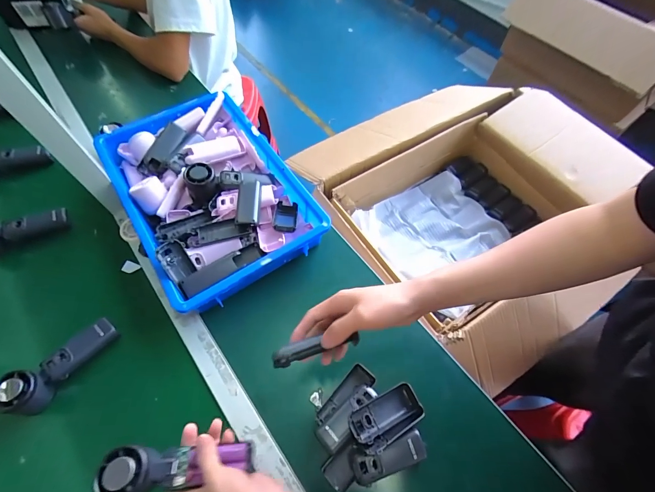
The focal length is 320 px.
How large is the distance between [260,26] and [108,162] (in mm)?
1978

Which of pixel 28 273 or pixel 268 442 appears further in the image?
pixel 28 273

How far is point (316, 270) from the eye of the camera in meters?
0.64

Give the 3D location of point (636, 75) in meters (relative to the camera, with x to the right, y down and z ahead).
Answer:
(1.139, -0.627, 1.184)

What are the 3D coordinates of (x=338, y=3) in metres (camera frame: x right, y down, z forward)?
(0.076, -1.639, 2.177)

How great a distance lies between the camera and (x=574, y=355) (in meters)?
0.55

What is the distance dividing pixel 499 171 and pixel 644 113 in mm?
1051

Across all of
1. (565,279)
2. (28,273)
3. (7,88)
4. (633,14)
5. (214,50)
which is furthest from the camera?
(633,14)

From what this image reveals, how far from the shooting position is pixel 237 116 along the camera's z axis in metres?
0.70

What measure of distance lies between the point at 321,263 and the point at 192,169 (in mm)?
299

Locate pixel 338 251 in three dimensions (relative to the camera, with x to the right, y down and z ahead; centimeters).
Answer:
(2.1, 1.2, 64.0)

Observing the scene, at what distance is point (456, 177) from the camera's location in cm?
90.1

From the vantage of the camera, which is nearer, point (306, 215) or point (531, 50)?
point (306, 215)

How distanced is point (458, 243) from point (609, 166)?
0.38m

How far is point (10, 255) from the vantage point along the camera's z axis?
61.7cm

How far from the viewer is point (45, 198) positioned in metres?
0.78

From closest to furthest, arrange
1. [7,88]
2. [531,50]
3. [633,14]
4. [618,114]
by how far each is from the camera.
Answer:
1. [7,88]
2. [633,14]
3. [618,114]
4. [531,50]

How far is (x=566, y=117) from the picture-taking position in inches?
31.25

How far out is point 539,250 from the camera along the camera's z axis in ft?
1.20

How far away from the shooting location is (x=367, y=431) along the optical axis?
1.494 feet

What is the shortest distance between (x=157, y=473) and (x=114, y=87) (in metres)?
0.92

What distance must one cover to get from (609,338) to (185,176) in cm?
73.4
